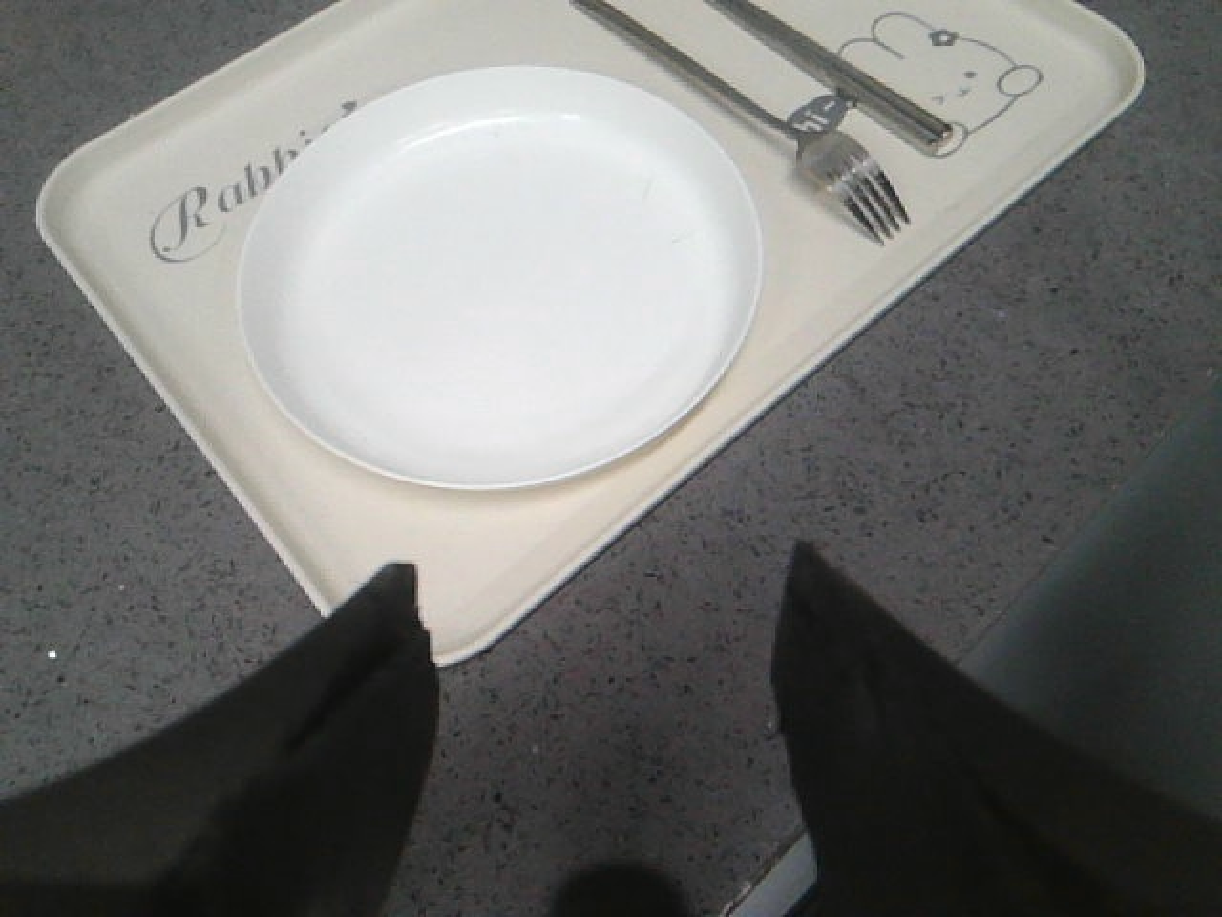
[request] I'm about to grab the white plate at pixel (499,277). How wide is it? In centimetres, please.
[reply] 18.3
